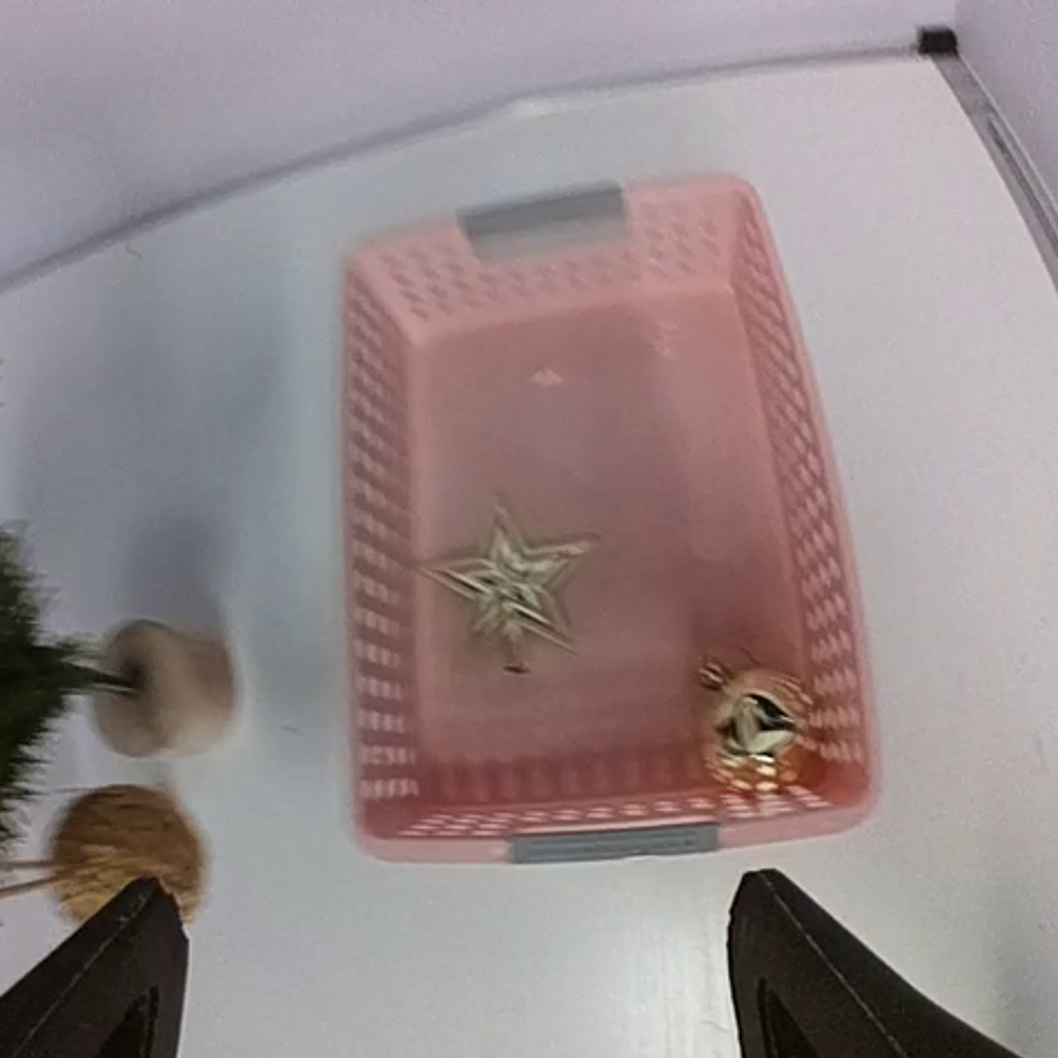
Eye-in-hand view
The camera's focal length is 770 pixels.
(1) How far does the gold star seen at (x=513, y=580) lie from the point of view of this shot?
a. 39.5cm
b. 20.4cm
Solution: a
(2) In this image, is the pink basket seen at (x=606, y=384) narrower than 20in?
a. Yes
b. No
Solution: a
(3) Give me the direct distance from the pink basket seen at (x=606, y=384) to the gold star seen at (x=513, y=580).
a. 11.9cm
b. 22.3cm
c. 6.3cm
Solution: a
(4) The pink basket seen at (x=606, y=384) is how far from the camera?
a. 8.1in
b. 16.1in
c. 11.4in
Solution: b
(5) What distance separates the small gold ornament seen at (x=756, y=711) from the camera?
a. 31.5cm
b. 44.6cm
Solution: a
